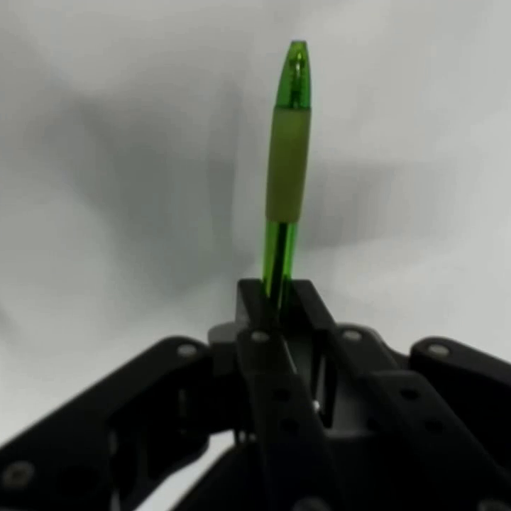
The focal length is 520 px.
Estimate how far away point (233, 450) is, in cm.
9.4
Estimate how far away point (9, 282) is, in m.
0.237
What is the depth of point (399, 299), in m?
0.228
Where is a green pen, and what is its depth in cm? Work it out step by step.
Position in the image: (290, 128)
Endpoints: (268, 173), (304, 176)
Size in the image = √((304 - 268)² + (176 - 173)²) = 36 px
Real size ≈ 1.0 cm
Distance from the camera = focal length × real size / size in the image = 520 × 1.0 / 36 = 14.4 cm
